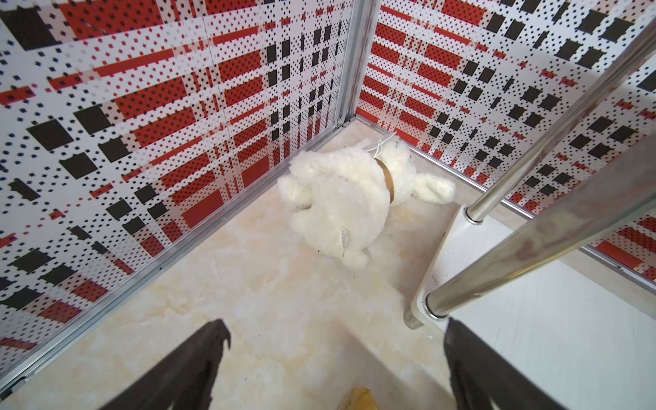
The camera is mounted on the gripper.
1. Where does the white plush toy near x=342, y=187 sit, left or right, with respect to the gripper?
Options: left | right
right
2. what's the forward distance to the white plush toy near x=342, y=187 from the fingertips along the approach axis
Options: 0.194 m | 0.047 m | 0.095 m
0.194 m
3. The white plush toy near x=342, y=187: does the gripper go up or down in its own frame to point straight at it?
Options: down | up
down
